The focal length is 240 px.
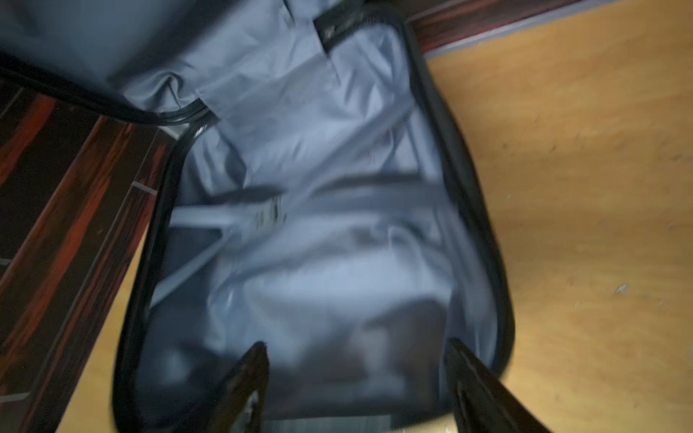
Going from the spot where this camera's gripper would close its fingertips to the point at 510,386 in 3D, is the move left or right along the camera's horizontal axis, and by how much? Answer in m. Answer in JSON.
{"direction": "right", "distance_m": 0.146}

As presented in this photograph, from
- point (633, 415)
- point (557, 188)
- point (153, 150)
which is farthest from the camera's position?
point (153, 150)

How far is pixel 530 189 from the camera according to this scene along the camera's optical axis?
26.8cm

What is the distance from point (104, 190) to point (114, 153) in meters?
0.088

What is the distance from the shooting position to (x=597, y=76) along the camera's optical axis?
28.1 centimetres

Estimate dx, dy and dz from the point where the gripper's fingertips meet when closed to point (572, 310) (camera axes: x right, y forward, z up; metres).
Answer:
(0.202, 0.122, -0.029)

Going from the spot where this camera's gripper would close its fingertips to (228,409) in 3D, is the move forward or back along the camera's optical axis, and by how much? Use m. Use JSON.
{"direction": "back", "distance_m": 0.023}

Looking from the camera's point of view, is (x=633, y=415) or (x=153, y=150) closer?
(x=633, y=415)

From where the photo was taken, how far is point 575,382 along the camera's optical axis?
20.1 centimetres

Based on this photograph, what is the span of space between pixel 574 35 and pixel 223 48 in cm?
43.6

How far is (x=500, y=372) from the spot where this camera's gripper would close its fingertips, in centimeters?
11.1

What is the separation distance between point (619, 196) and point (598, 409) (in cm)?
17.7

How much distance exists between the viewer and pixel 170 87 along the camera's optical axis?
0.309m

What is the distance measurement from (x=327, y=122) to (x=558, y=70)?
0.972 feet

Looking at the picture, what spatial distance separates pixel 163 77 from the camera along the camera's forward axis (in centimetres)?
29.6

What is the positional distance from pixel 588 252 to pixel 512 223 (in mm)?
64

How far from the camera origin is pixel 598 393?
0.636 ft

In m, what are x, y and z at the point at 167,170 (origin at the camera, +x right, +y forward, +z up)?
(-0.245, 0.330, 0.056)

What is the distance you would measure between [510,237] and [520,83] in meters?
0.200

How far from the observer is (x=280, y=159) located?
32.1cm

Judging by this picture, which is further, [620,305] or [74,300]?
[74,300]

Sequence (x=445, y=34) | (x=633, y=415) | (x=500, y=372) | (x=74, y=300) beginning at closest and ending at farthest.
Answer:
(x=500, y=372) → (x=633, y=415) → (x=445, y=34) → (x=74, y=300)

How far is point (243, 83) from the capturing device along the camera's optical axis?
304mm

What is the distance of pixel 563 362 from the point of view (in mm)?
209

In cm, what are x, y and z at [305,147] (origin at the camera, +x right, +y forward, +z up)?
(-5.2, 30.7, 8.0)

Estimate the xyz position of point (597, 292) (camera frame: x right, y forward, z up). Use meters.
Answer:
(0.222, 0.215, -0.064)

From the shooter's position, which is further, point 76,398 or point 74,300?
point 74,300
